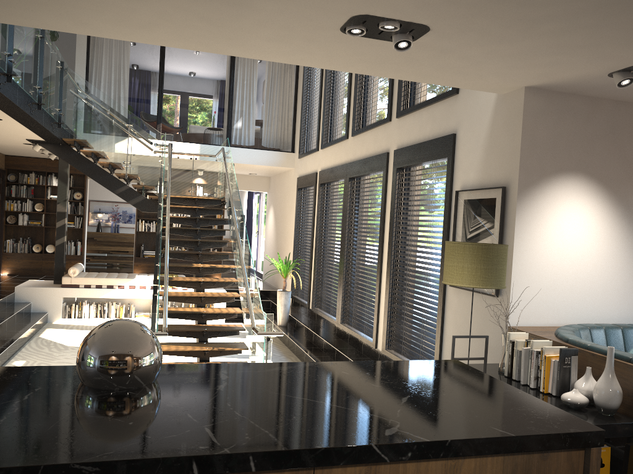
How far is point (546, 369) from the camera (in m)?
3.593
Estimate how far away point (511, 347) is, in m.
3.942
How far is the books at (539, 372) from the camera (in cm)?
365.9
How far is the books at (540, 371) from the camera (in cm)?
363.0
